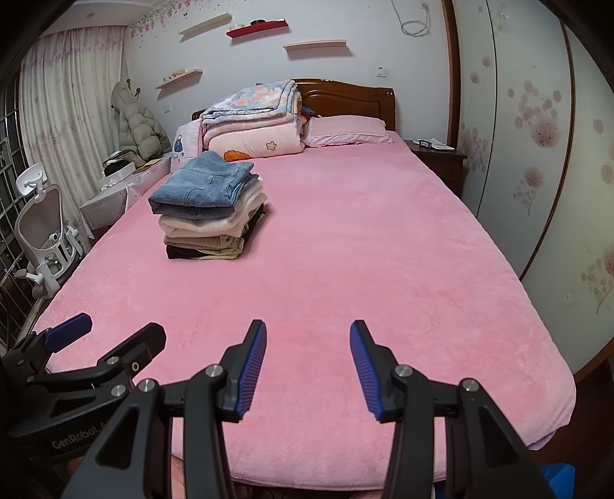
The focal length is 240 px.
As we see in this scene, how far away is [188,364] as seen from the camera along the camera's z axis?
374mm

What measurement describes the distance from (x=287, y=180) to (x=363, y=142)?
785 millimetres

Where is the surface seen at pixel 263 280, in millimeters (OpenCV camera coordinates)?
(-104, 37, 545)

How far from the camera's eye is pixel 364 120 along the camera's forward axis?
1.511m

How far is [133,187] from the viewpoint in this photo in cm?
113.9

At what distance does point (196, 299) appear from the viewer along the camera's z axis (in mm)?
511

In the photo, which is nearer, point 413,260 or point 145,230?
point 413,260

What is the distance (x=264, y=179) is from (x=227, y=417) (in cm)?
111.0

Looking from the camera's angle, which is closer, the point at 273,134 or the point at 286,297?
the point at 286,297

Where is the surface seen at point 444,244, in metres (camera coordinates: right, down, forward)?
(0.381, -0.055, 0.576)

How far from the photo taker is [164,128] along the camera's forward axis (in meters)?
1.819

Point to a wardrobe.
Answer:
[537,134]

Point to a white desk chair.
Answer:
(42, 227)

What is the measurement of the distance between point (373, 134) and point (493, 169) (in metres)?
0.914

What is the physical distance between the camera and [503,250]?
1.151m

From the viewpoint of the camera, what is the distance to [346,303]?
463 millimetres

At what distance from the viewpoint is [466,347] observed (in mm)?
338

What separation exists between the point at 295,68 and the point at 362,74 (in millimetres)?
562

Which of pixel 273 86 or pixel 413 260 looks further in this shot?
pixel 273 86
